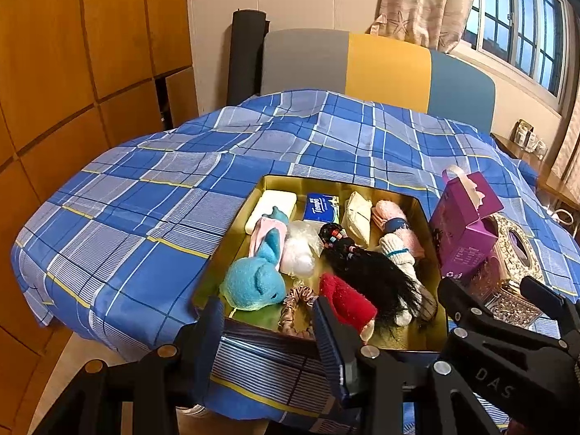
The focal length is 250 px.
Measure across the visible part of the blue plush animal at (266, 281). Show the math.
Actual size ≈ 6.5 cm
Opposite edges: (245, 257), (282, 300)
Size in pixels = sqrt((282 - 245)^2 + (300 - 257)^2) = 57 px
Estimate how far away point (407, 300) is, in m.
0.24
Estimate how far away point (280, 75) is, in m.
0.96
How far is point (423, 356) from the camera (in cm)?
18.9
